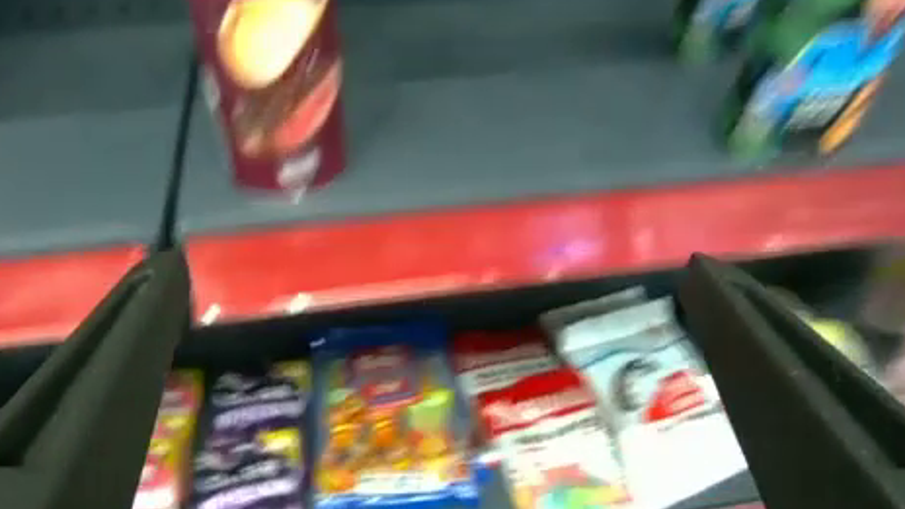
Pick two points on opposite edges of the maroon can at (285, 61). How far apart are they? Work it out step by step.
True span ≈ 6.0 cm
Edge pixels: (204, 69), (340, 57)
Span in pixels = √((340 - 204)² + (69 - 57)²) = 137 px
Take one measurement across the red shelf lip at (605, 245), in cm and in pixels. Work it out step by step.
True span ≈ 4.2 cm
Edge pixels: (600, 195), (608, 274)
Span in pixels = √((608 - 600)² + (274 - 195)²) = 79 px
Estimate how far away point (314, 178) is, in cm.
31.0
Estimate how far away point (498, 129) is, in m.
0.364
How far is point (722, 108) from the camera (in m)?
0.377
